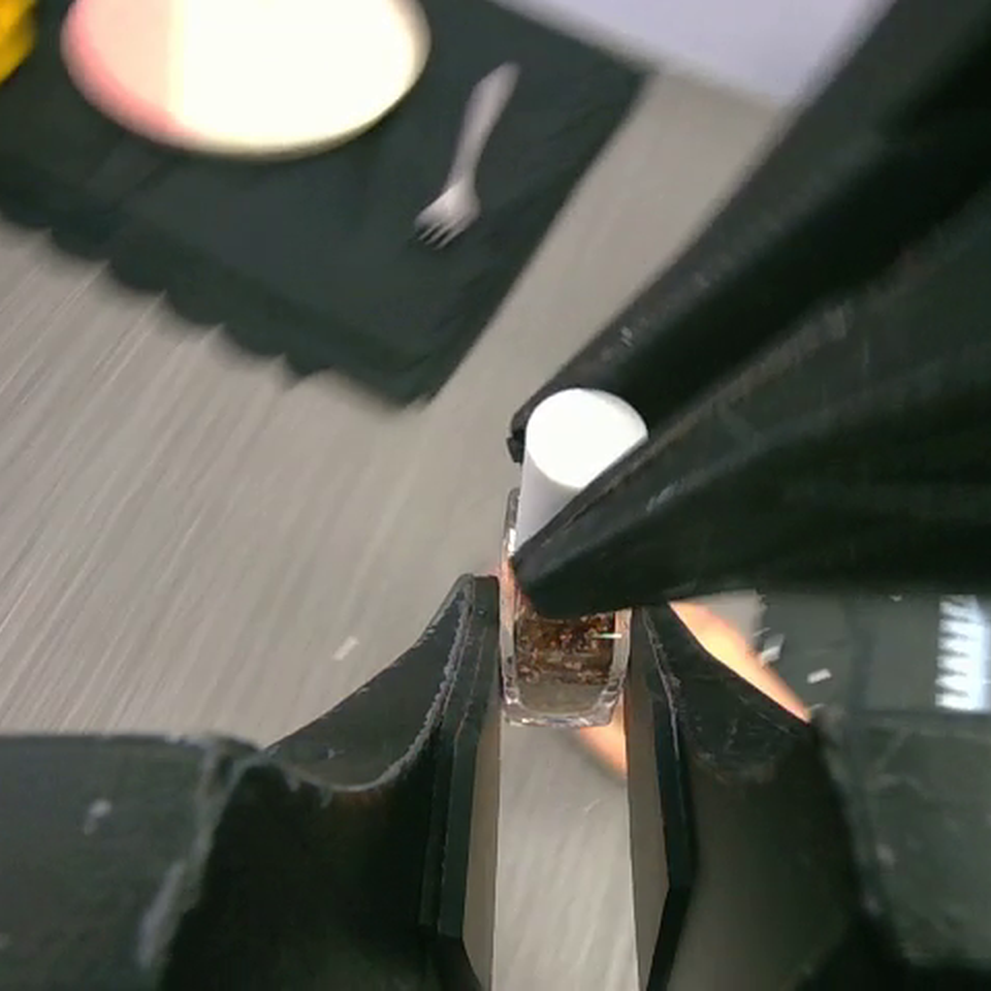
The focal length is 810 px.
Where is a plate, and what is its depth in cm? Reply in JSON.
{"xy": [250, 52], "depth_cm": 52.6}
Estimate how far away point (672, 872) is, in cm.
7.8
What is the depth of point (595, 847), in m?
0.362
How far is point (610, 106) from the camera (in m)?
0.582
